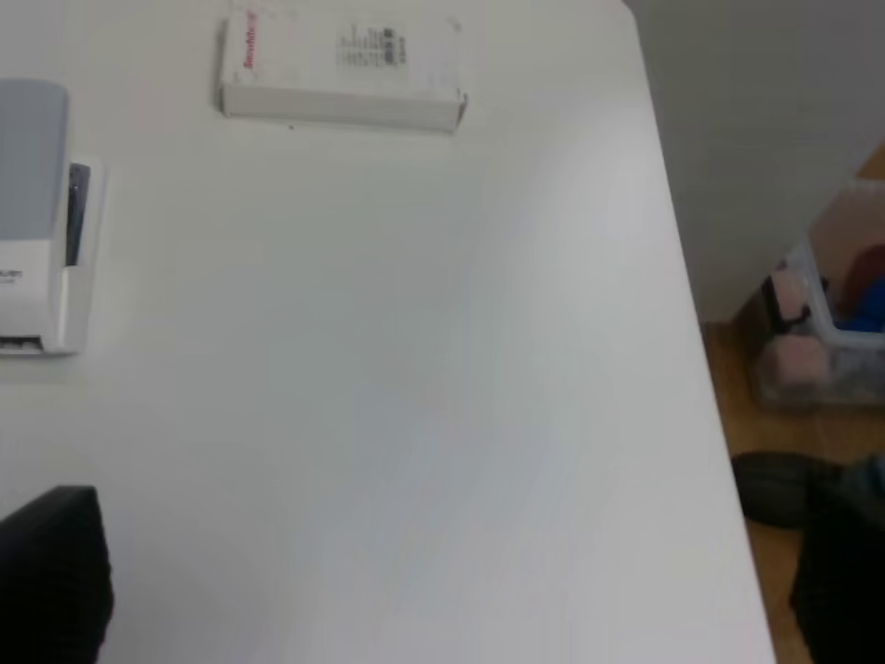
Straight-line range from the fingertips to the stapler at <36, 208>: 369 millimeters.
